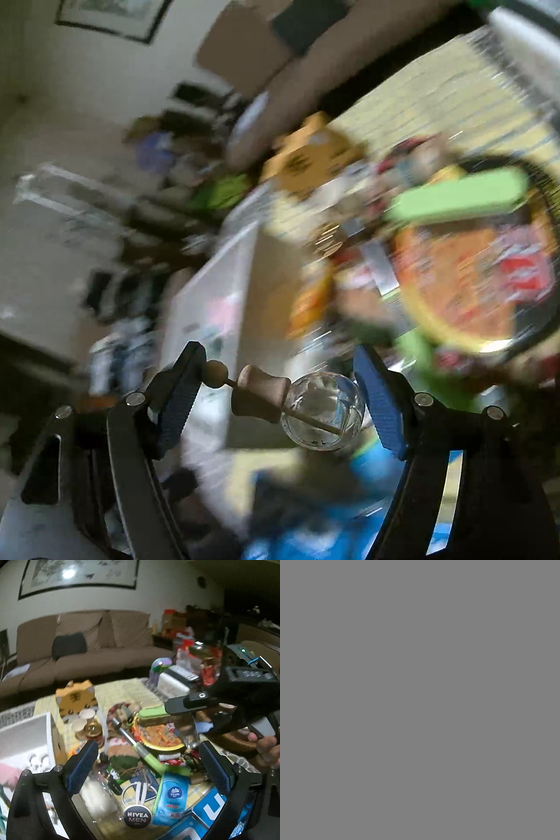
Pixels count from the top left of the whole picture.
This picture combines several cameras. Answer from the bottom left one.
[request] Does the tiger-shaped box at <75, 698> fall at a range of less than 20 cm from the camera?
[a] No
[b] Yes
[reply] [a] No
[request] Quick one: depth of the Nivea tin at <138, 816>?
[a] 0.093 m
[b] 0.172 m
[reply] [b] 0.172 m
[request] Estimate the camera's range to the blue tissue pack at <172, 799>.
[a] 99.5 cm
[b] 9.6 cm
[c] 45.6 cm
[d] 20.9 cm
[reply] [d] 20.9 cm
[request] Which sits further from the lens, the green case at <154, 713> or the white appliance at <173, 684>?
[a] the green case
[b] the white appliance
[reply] [b] the white appliance
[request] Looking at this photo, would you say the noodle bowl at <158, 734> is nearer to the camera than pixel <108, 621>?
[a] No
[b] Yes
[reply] [b] Yes
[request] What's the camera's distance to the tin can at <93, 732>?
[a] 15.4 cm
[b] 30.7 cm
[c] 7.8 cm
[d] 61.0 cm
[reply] [b] 30.7 cm
